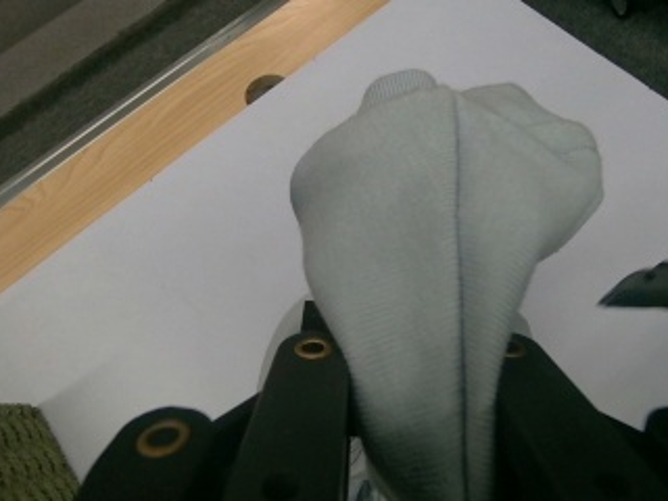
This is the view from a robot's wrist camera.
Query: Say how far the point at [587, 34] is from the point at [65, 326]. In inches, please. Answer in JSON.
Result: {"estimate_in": 53.2}
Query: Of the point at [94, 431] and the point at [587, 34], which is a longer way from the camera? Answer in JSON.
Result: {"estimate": "point at [587, 34]"}
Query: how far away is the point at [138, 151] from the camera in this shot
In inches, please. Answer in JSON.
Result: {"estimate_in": 18.0}
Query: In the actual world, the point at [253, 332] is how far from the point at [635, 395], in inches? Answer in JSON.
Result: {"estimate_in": 11.3}
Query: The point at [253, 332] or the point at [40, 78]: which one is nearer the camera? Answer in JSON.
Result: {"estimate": "point at [253, 332]"}
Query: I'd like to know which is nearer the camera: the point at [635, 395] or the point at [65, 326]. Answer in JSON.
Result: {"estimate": "point at [635, 395]"}
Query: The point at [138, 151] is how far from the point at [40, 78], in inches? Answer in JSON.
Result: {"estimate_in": 43.4}
